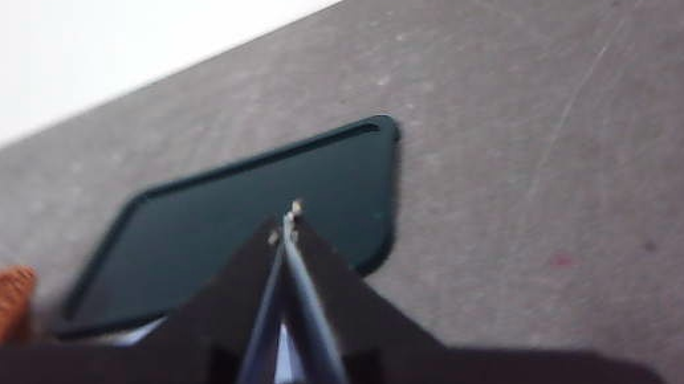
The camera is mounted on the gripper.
measured depth of the black tray at (x=235, y=223) (cm) = 43.8
the black tray at (x=235, y=223) L-R distance from jaws (cm) = 3.7 left
